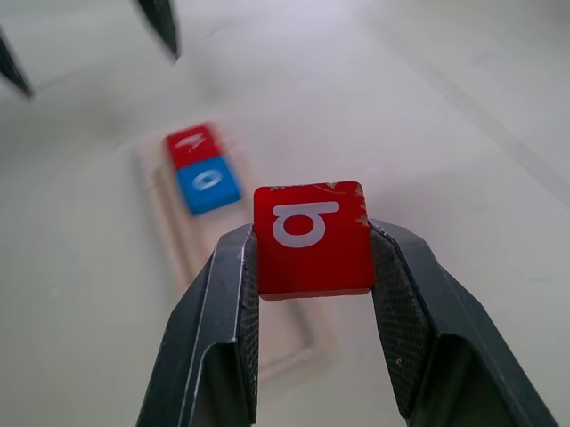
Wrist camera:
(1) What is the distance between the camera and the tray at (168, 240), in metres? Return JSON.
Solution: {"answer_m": 0.192}
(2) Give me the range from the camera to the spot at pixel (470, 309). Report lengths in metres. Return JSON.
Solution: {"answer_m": 0.061}
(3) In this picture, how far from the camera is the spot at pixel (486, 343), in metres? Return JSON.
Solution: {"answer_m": 0.057}
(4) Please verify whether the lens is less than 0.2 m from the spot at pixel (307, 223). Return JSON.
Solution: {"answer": true}
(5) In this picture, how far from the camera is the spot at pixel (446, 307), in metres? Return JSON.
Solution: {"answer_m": 0.061}
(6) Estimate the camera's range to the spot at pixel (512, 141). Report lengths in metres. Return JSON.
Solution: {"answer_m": 0.228}
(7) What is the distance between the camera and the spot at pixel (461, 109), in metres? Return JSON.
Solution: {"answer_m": 0.247}
